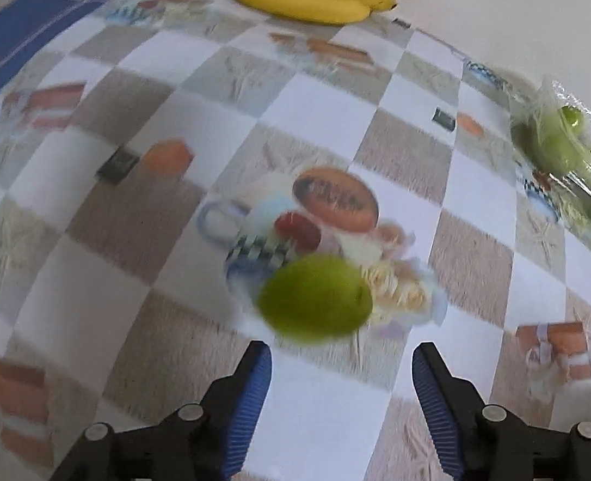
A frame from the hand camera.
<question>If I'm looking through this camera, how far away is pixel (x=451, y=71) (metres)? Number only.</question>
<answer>0.288</answer>
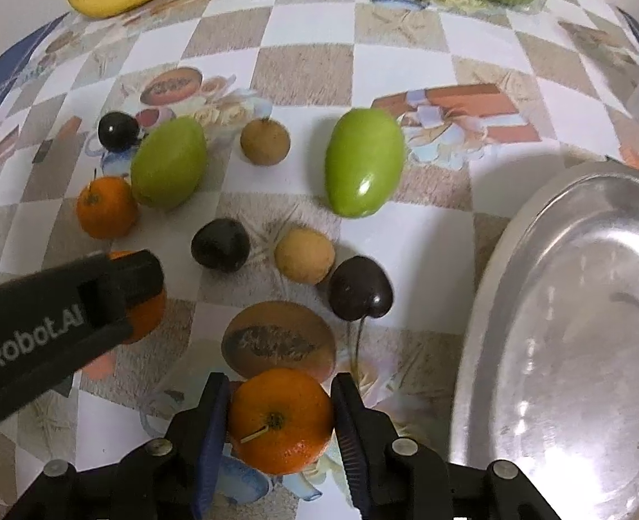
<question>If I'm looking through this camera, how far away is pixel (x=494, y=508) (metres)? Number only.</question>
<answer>0.053</answer>
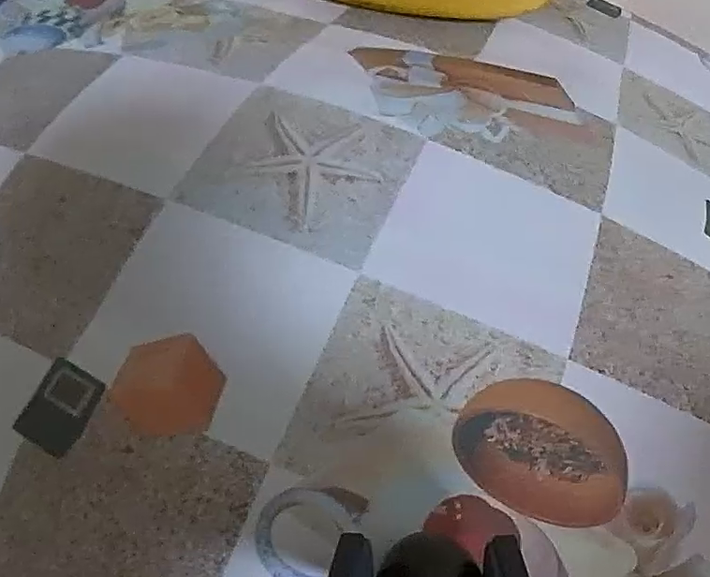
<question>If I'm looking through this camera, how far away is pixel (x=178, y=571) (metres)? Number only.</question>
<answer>0.120</answer>
